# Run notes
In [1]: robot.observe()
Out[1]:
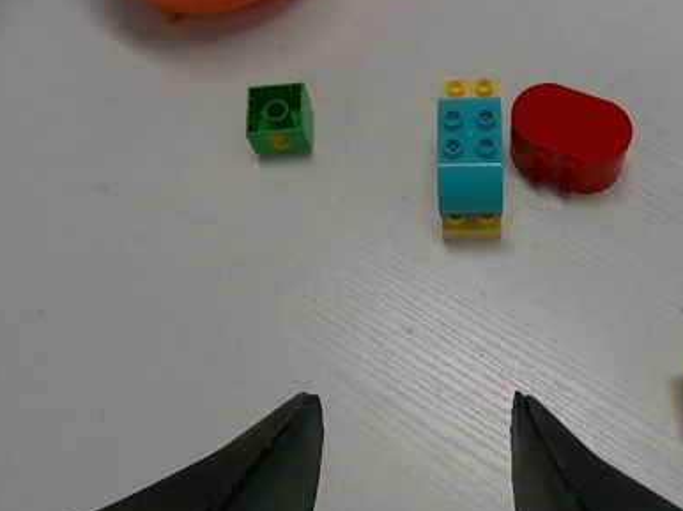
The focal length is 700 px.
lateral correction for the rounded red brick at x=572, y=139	right
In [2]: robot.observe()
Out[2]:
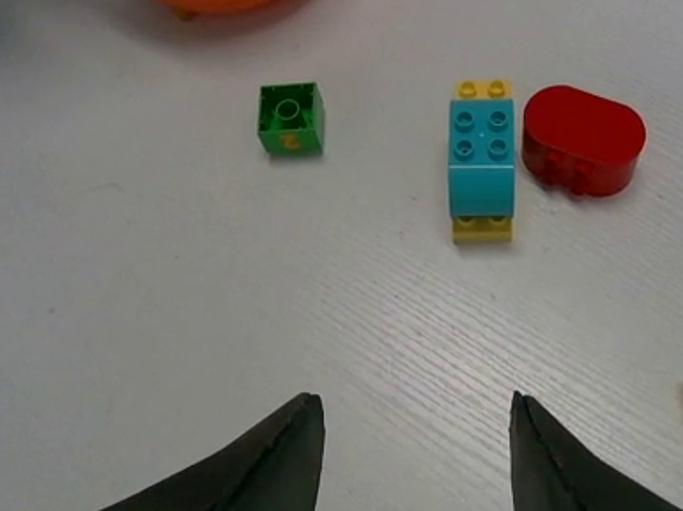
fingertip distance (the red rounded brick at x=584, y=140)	9.5 inches
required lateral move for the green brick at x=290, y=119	left
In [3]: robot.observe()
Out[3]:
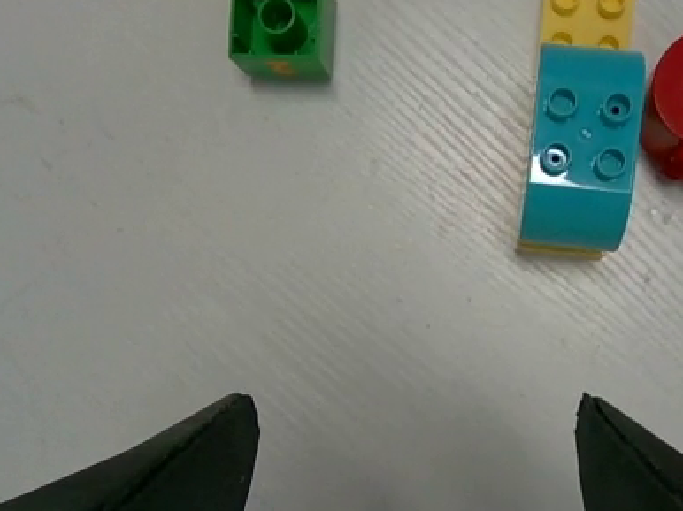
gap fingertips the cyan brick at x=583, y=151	4.0 inches
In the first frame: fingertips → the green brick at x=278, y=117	11.4 inches
